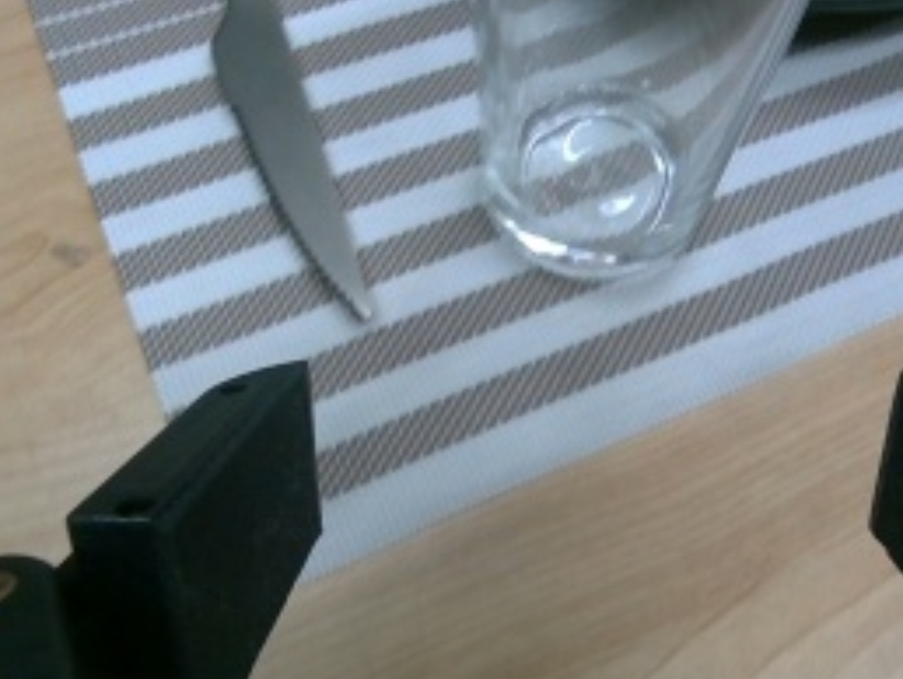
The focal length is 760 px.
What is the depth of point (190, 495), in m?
0.070
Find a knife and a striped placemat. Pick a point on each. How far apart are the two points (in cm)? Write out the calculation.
Knife: at (285, 134), depth ≈ 19.7 cm
Striped placemat: at (838, 194), depth ≈ 20.1 cm
Difference in the image plane ≈ 14.6 cm
Depth difference = 20.1 − 19.7 = 0.4 cm
Straight-line distance = √(difference in the image plane² + depth difference²) = √(14.6² + 0.4²) = 14.6 cm
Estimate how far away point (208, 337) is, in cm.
18.0
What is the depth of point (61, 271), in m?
0.185
